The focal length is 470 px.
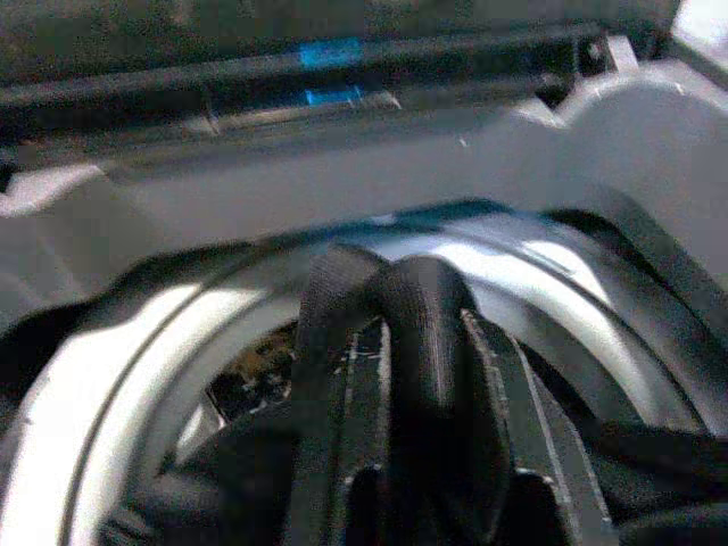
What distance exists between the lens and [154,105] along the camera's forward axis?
0.215 meters

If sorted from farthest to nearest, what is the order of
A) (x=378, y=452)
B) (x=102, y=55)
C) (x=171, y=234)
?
(x=171, y=234) > (x=102, y=55) > (x=378, y=452)

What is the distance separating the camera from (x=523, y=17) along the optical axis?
9.10 inches

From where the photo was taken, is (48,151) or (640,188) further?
(640,188)

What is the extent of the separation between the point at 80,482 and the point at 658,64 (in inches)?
15.19

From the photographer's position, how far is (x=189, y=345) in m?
0.312

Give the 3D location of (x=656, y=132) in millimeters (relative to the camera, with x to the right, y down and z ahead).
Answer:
(151, -72, 239)

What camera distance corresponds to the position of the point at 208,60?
21.0cm

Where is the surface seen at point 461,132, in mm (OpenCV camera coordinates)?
(50, -73, 244)

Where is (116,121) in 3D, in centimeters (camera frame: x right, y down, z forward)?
(-11.6, -6.9, 21.3)

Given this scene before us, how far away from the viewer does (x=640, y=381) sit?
30.8cm

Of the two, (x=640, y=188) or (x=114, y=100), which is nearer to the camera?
(x=114, y=100)

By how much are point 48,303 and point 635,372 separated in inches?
14.25

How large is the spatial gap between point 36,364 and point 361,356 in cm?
26.8

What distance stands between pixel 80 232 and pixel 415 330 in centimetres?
20.6

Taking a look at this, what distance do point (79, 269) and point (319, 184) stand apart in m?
0.134

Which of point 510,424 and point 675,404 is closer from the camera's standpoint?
point 510,424

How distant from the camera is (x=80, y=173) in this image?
20.9 centimetres

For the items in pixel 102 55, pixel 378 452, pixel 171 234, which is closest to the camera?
pixel 378 452

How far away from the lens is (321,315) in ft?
0.432

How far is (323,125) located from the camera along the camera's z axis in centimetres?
22.5

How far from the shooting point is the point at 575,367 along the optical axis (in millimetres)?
337

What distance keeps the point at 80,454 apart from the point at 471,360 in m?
0.268
